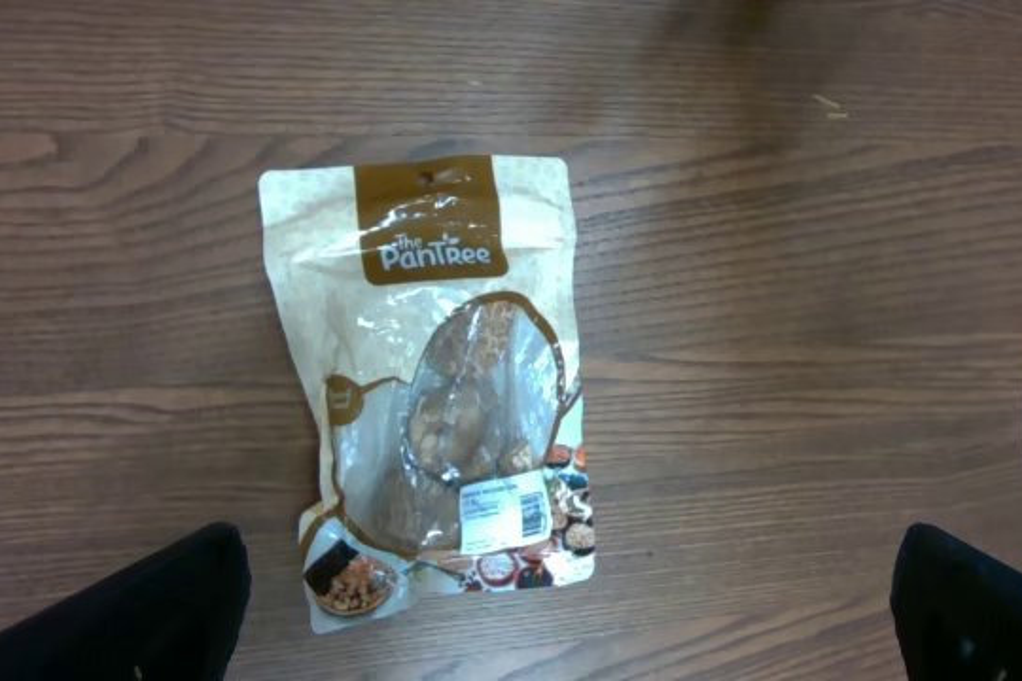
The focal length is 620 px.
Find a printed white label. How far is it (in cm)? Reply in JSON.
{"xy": [506, 504], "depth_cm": 31.3}
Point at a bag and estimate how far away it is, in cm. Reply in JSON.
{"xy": [421, 248], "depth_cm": 29.6}
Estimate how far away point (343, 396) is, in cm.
28.6
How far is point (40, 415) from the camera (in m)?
0.292
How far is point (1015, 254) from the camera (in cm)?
39.6
